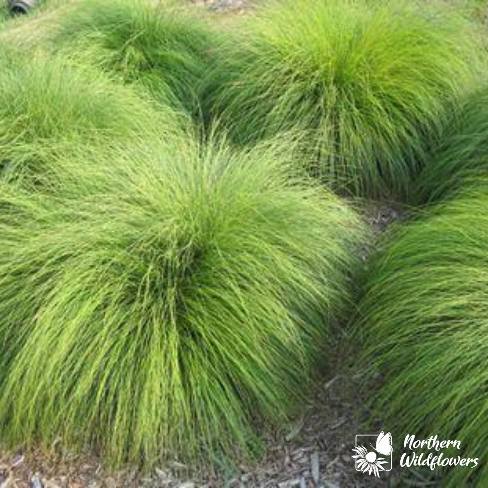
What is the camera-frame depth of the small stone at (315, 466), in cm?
238.7
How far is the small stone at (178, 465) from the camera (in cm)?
239.6
